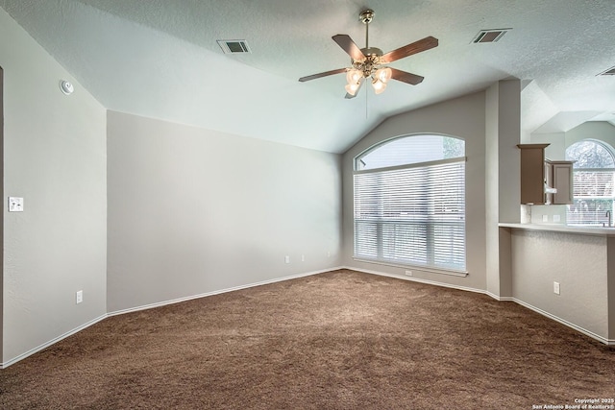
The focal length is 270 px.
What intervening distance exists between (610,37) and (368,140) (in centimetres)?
340

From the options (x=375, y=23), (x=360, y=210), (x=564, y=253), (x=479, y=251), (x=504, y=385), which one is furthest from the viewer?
(x=360, y=210)

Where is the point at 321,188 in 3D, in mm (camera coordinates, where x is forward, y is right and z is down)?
(5723, 293, -344)

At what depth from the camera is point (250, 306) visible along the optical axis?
358cm

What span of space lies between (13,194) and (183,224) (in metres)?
1.78

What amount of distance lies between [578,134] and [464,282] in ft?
15.7

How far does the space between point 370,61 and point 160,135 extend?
2882 millimetres

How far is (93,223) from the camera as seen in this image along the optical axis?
3.09 metres

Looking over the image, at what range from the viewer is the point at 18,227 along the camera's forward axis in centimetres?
226

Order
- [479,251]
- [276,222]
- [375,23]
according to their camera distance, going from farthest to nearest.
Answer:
[276,222]
[479,251]
[375,23]

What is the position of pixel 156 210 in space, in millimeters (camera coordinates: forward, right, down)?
(3627, -2020, 77)

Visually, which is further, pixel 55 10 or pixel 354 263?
pixel 354 263

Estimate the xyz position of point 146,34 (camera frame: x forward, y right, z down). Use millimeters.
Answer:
(2641, -1564, -1662)

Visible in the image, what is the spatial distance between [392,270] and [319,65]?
383 centimetres

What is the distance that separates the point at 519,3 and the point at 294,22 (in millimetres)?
1902

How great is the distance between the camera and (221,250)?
423 cm

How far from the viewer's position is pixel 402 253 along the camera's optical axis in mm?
5168

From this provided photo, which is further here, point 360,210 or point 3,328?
point 360,210

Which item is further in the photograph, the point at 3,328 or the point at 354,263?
the point at 354,263

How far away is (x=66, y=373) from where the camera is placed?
209 centimetres

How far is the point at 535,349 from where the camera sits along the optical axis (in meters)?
2.40

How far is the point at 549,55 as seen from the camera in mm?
3084

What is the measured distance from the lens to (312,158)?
5.57m
